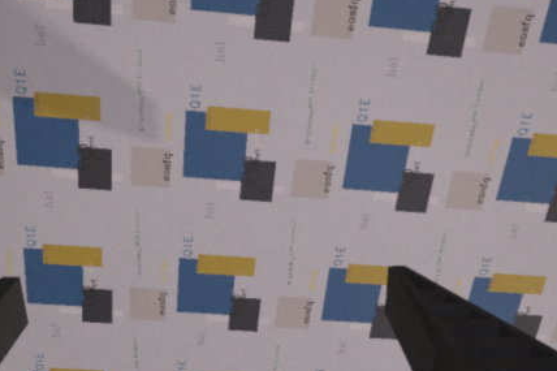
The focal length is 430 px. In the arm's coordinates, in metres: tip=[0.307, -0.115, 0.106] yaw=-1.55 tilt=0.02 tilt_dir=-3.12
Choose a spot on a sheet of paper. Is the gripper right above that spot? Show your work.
Sheet of paper: pixel (270, 78)
Going straight down, the gripper lands at: (219, 201)
Offset right in the picture ≈ 0.018 m
Offset up in the picture ≈ 0.041 m
Picture right, in the arm's axes = (cos(yaw), sin(yaw)) = (cos(-1.55), sin(-1.55)) = (0.021, -1.000)
Picture up, in the arm's axes = (-sin(yaw), cos(yaw)) = (1.000, 0.021)
Move = offset right × picture right + offset up × picture up = 0.018 × (0.021, -1.000) + 0.041 × (1.000, 0.021) = (0.041, -0.017) m
Goal = tip + move = (0.307, -0.115) + (0.041, -0.017) = (0.348, -0.132) m
Distance to move = √(0.041² + (-0.017)²) = 0.044 m
Lined up (within 0.02 m)? 0.044 ≥ 0.02, so no
